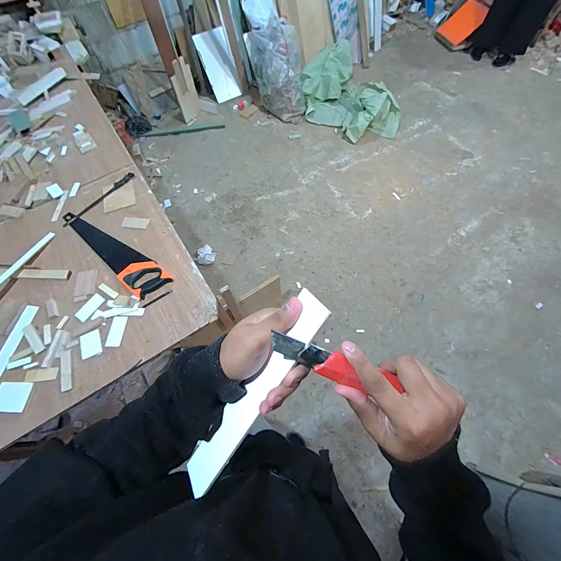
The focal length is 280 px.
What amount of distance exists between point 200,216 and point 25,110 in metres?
1.001

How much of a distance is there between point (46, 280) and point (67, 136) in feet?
2.449

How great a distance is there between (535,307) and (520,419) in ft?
2.099

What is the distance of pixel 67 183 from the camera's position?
1128mm

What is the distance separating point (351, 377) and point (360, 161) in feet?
7.435

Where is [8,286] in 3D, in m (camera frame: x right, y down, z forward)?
(-0.905, 0.021, 0.933)

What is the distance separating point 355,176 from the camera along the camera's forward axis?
214.3 centimetres

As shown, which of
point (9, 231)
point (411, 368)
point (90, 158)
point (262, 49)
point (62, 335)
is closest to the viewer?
point (411, 368)

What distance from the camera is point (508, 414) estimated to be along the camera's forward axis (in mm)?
1355

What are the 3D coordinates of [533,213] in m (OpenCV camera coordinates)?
(1.718, -0.452, 1.902)

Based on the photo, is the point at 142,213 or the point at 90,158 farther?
the point at 90,158

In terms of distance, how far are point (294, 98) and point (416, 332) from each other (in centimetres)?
212.0

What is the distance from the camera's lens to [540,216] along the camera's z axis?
1890 millimetres

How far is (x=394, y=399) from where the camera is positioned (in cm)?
24.9

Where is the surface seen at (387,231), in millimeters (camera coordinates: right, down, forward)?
(710, -325, 1860)

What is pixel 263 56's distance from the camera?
225.2cm

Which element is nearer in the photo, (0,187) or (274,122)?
(0,187)

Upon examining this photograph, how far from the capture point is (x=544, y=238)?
1.805 m

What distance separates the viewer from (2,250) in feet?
3.301

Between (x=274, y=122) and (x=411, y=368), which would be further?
(x=274, y=122)

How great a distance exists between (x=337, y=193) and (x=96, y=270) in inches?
64.54

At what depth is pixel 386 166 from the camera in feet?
7.116

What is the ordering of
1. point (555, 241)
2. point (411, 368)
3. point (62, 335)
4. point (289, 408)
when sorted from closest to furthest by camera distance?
1. point (411, 368)
2. point (62, 335)
3. point (289, 408)
4. point (555, 241)
